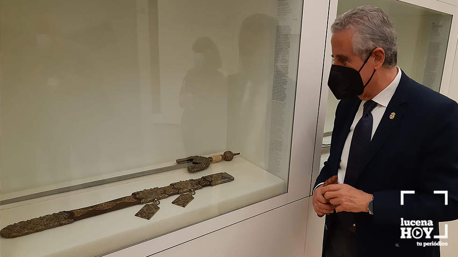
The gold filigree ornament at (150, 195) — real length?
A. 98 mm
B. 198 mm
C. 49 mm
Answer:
A
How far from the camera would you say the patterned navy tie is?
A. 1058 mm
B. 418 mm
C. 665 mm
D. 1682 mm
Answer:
A
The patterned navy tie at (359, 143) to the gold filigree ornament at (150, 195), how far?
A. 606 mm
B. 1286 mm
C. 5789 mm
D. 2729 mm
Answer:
A
